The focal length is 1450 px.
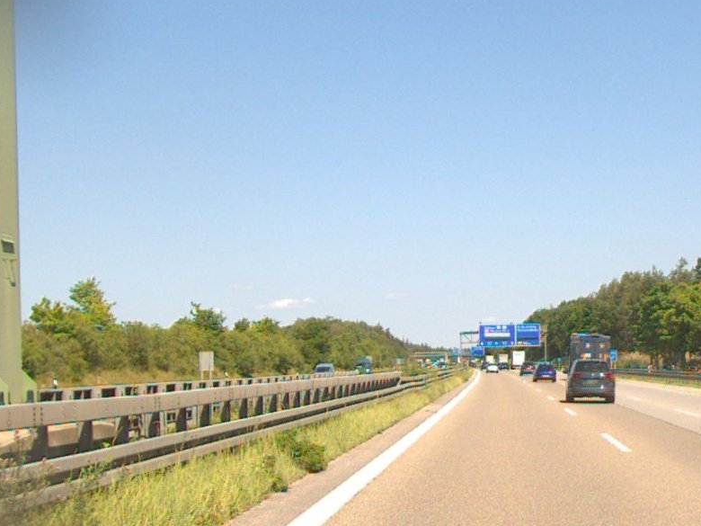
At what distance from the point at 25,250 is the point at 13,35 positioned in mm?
1905

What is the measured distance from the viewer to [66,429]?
1338 cm

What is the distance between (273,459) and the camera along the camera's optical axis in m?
17.1

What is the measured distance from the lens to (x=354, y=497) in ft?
51.8

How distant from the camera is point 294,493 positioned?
54.0ft

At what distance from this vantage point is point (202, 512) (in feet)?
43.1

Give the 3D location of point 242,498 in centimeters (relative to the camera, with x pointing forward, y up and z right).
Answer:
(1439, -220, -106)

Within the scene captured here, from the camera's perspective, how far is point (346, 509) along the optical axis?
47.4 ft

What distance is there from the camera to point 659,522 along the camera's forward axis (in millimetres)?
13201

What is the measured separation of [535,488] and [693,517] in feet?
11.4

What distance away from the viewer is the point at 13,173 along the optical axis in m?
14.0

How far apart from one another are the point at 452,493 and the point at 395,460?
5.00 metres

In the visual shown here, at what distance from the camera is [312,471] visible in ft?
64.5

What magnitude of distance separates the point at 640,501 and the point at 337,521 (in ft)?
11.9

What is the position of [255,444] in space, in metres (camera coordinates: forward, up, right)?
(18.15, -2.14, -1.16)

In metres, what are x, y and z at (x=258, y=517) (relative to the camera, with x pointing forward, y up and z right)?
(13.87, -2.29, -0.87)

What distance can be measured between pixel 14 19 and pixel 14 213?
1731 millimetres
